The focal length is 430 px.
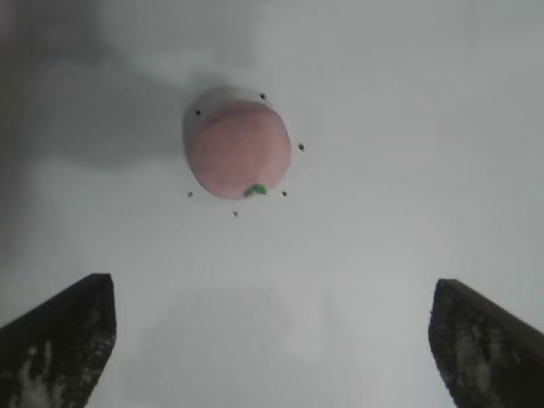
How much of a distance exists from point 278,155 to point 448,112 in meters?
0.130

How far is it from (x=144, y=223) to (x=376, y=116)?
0.184 metres

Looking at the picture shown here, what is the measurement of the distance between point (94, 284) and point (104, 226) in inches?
8.67

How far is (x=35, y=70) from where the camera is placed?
31.1 centimetres

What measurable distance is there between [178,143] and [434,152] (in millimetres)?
185

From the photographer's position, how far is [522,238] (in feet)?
1.048

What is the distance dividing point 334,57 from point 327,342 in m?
0.207

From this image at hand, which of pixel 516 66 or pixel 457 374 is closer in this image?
pixel 457 374

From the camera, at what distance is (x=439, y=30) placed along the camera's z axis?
31.7 cm

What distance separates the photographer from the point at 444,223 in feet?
1.045

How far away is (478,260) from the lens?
0.319 meters

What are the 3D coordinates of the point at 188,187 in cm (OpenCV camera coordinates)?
(-6.2, -0.5, 31.4)

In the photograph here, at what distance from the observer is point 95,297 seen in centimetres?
10.7

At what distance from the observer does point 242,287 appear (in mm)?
316

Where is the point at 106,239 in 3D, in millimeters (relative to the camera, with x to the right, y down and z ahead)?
(-120, 32, 313)

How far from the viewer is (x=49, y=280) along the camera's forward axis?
0.313 metres

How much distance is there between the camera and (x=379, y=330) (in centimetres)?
31.9

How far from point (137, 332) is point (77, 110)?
0.164m

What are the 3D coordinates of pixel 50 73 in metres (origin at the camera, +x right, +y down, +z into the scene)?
(-0.158, -0.086, 0.311)

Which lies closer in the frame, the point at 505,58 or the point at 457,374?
the point at 457,374

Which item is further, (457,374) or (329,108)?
(329,108)
